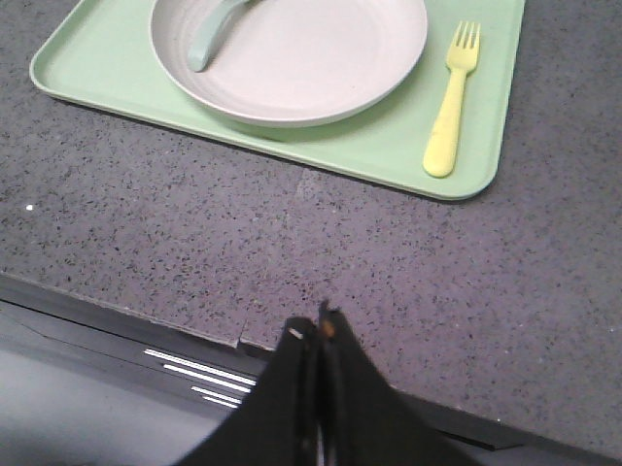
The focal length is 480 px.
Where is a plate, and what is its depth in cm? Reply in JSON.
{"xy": [294, 63], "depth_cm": 40.0}
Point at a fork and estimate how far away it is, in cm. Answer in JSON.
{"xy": [439, 157], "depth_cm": 34.5}
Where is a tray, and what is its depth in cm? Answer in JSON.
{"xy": [98, 62], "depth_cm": 40.4}
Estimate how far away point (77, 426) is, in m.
1.05
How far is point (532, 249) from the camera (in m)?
0.32
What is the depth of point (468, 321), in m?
0.30
